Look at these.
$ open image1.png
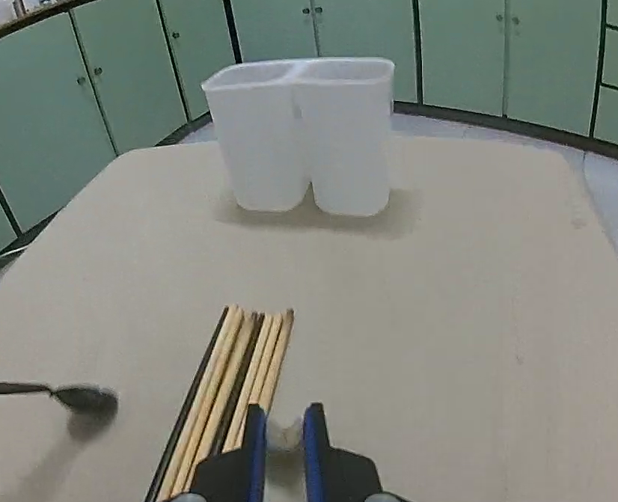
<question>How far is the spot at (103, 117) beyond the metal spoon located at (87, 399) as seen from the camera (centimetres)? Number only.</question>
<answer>134.3</answer>
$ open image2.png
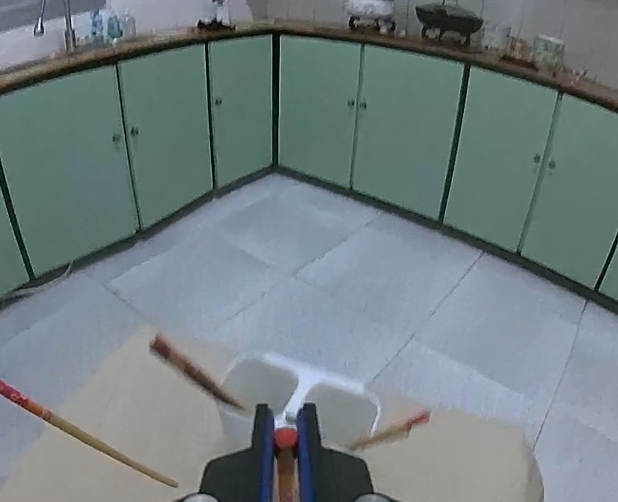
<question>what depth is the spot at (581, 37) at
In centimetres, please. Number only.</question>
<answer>166.2</answer>
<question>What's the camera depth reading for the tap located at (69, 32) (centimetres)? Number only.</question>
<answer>162.3</answer>
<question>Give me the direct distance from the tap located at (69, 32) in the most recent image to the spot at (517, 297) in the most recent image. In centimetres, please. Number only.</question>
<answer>213.0</answer>
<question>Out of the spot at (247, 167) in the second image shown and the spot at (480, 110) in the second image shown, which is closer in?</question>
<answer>spot at (480, 110) in the second image shown</answer>
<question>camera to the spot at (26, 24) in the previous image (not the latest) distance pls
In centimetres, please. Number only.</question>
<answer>121.9</answer>
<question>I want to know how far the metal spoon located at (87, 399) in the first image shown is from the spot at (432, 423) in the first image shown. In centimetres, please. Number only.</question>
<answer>21.3</answer>
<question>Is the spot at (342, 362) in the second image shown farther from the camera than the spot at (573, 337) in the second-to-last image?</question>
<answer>Yes.</answer>
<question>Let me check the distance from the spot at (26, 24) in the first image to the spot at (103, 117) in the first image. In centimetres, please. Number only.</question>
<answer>50.0</answer>
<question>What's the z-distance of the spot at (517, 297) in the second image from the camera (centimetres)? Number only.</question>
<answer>163.7</answer>
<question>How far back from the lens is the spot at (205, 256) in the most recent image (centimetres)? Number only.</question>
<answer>176.8</answer>
